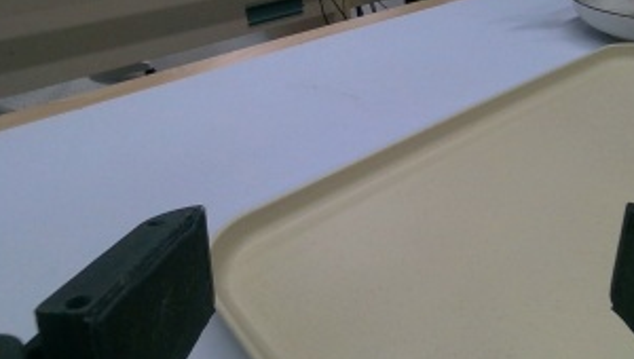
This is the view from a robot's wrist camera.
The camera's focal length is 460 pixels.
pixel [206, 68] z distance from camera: 47.8 centimetres
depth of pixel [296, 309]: 17.9 centimetres
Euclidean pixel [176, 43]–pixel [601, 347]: 138.1 centimetres
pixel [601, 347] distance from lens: 14.7 centimetres
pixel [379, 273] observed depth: 18.9 centimetres
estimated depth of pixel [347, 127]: 30.4 centimetres
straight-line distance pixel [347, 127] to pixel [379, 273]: 13.6 centimetres
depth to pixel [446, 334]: 16.0 centimetres
